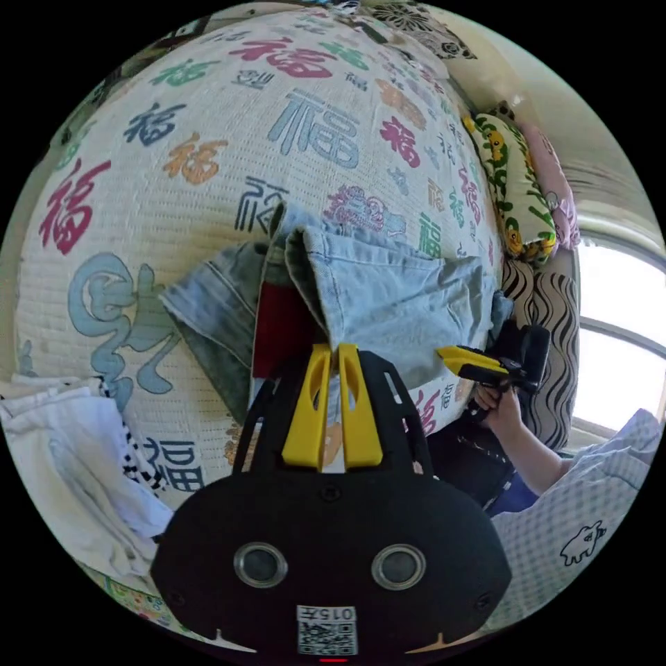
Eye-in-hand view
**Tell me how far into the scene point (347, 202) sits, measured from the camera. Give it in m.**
Approximately 0.258 meters.

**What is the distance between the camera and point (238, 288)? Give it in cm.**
Estimated at 16.4 centimeters.

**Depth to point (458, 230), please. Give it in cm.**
About 46.5 centimeters.

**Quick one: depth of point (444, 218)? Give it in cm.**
About 41.1 centimeters.

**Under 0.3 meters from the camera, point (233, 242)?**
Yes.

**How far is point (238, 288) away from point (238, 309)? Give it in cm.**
approx 2.0 centimeters

